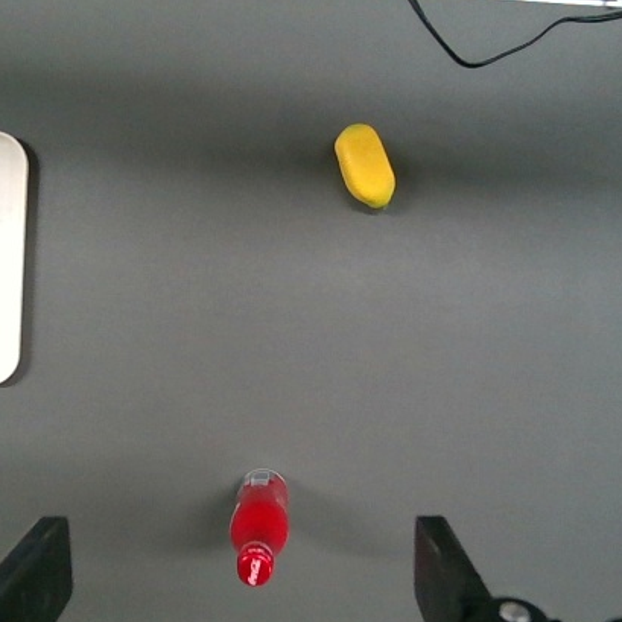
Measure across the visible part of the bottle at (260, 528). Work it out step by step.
Actual size ≈ 5.1 cm
Opposite edges: (230, 528), (288, 528)
Apparent size = 288 - 230 = 58 px
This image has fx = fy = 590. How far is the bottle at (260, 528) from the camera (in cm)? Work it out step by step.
Depth = focal length * actual size / apparent size = 590 * 5.1 / 58 = 51.9 cm
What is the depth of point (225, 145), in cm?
61.6
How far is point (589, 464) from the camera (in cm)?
62.7
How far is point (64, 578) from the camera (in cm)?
14.2
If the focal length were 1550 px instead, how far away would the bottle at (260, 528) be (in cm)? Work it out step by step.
Depth = focal length * actual size / apparent size = 1550 * 5.1 / 58 = 136.3 cm
